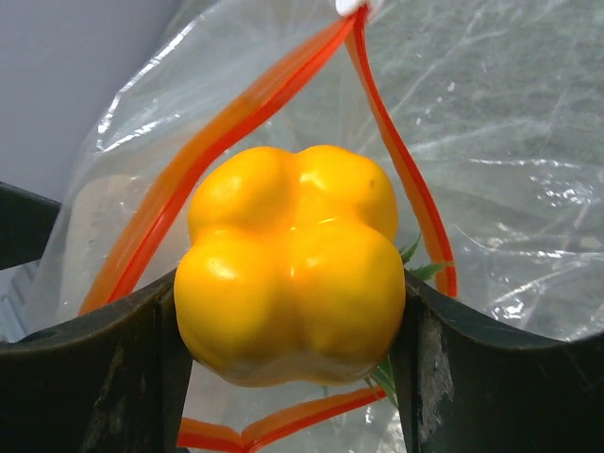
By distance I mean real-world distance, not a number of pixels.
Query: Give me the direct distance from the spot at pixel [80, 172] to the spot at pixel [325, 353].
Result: approximately 512 mm
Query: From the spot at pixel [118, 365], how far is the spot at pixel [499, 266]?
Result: approximately 192 mm
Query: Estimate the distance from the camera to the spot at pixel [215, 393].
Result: approximately 279 mm
